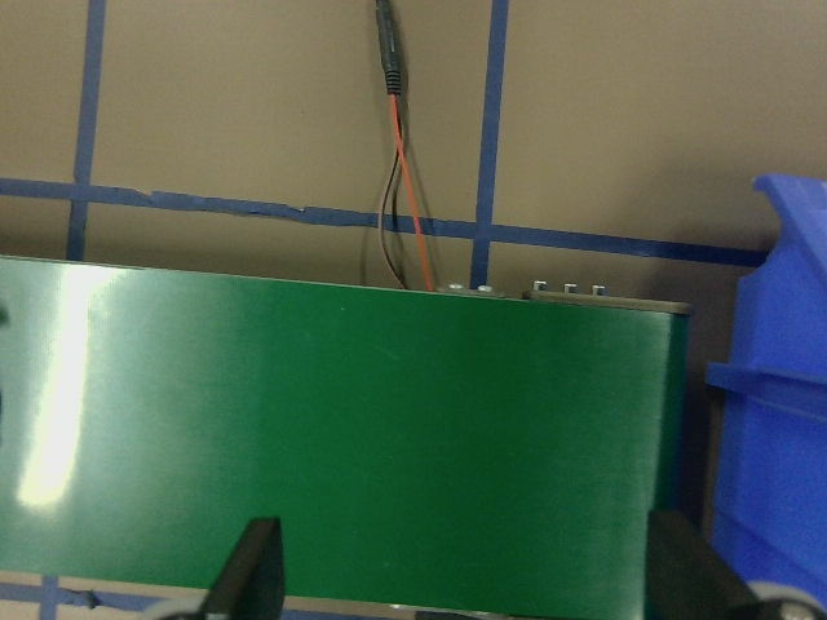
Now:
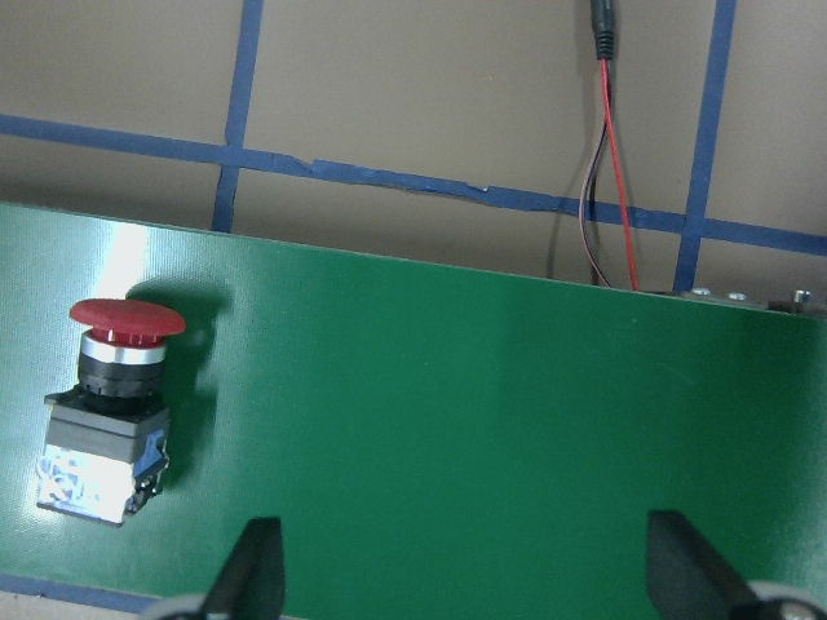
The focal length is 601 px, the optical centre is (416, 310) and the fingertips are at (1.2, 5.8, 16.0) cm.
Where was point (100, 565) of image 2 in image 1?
out of view
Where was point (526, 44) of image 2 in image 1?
[328, 84]
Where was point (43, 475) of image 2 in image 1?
out of view
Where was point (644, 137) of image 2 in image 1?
[434, 159]
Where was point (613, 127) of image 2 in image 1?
[405, 152]
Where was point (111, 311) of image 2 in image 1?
out of view
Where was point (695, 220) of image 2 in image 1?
[484, 226]
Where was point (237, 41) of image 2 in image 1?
[80, 94]
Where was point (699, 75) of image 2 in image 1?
[479, 104]
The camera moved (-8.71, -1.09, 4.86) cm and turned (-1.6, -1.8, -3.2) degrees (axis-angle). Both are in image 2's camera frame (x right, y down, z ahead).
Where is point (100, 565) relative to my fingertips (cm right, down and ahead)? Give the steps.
Same point in image 1: out of view, so can't triangulate
Depth ~ 24.2 cm
Right of the camera = (x - centre x) * depth / focal length = (100 - 416) * 24.2 / 601 = -12.7 cm
Down from the camera = (y - centre y) * depth / focal length = (565 - 310) * 24.2 / 601 = 10.3 cm
From the fingertips = (right, down, depth) - fingertips = (-12.7, 10.3, 24.2) - (1.2, 5.8, 16.0) = (-13.9, 4.5, 8.2) cm
Between the fingers? no
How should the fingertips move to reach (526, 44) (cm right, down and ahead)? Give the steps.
Same point in image 1: (328, 84)
Lens distortion: small
Without the rotation = (328, 84) rotated by (1.6, 1.8, 3.2) degrees = (360, 61)
Disparity in x = 360 - 526 = -166 px
Pixels from centre = 360 - 416 = -56 px
Depth = (focal length * move right - pixels from centre * move ahead) / disparity = (601 * (-8.71) - (-56) * 4.86) / (-166) = (-5234.71 - (-272.16)) / (-166) = -4962.55 / (-166) = 29.9 cm
Right of the camera = (x - centre x) * depth / focal length = (526 - 416) * 29.9 / 601 = 5.5 cm
Down from the camera = (y - centre y) * depth / focal length = (44 - 310) * 29.9 / 601 = -13.2 cm
From the fingertips = (right, down, depth) - fingertips = (5.5, -13.2, 29.9) - (1.2, 5.8, 16.0) = (4.3, -19.0, 13.9) cm
Between the fingers? no
